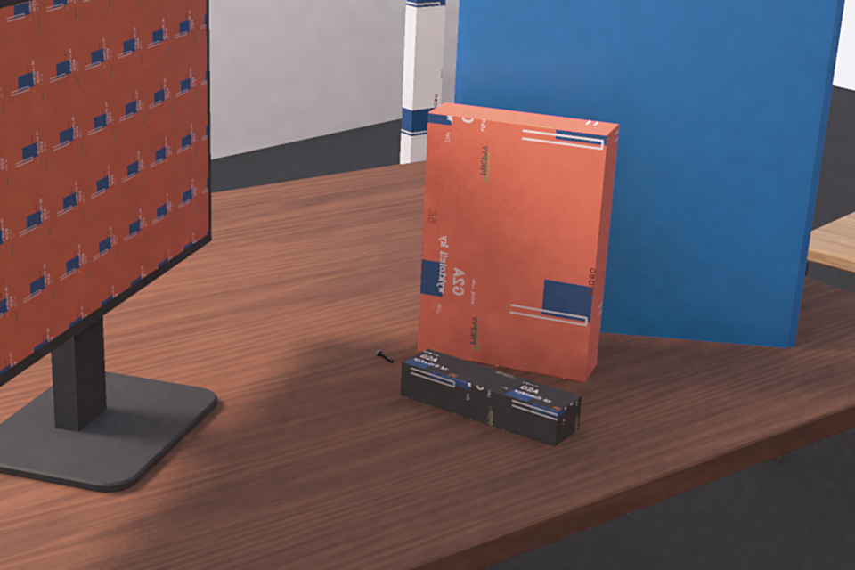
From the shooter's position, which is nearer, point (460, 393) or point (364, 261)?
point (460, 393)

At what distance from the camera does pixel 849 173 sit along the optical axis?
4942 mm

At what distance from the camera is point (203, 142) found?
1.462 metres

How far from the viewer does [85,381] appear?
4.267 feet

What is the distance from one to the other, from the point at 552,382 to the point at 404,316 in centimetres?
24.0

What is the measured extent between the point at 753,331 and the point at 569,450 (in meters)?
0.379

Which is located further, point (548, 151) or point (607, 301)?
point (607, 301)

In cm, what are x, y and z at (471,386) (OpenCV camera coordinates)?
(4.4, 10.2, 137.7)

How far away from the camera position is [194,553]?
1.128 metres

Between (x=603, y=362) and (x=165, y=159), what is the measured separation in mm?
535

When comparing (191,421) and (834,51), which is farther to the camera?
(834,51)

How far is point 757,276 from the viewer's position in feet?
5.187

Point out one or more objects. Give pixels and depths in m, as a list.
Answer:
- box (516, 238): 1.463 m

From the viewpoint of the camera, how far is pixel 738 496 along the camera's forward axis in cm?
262.1

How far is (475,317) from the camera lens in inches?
59.42

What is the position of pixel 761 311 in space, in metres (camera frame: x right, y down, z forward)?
(0.389, 0.031, 1.595)

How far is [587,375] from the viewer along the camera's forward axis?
1.494 meters

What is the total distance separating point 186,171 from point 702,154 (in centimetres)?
57.2
